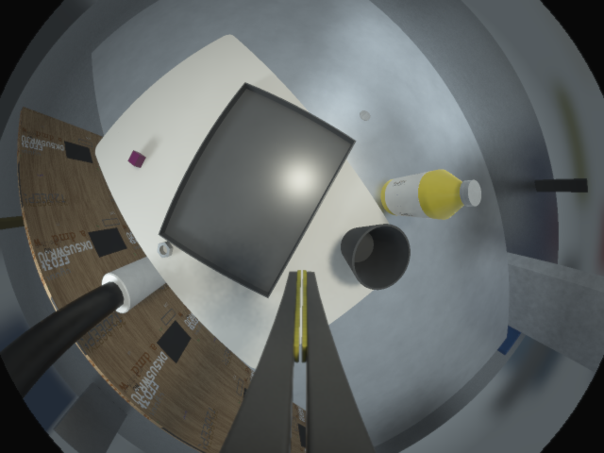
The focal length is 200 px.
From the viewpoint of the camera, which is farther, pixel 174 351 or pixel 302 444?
pixel 302 444

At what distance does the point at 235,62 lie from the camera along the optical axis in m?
0.287

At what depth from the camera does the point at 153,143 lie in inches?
11.19

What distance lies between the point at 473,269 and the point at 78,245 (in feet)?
3.502

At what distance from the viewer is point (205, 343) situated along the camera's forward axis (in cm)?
63.2

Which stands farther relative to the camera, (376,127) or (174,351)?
(174,351)

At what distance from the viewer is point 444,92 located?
343 mm

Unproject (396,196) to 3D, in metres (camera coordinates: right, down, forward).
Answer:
(0.147, -0.046, 0.291)

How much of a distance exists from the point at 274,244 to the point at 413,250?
270 millimetres

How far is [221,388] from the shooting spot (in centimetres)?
51.8

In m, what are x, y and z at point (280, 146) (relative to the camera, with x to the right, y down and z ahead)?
(-0.034, -0.129, 0.312)

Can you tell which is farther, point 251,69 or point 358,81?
point 358,81

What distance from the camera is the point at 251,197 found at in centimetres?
31.4

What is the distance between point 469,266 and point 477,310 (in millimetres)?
181

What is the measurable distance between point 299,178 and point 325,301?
0.218 meters

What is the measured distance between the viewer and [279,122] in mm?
307

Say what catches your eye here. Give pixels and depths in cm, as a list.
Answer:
- tray (255, 188): 31.4 cm
- nut (162, 251): 30.1 cm
- block (136, 159): 26.2 cm
- coin (364, 115): 32.4 cm
- cup (377, 254): 33.1 cm
- bottle (429, 194): 21.7 cm

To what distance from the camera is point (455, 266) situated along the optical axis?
0.384m
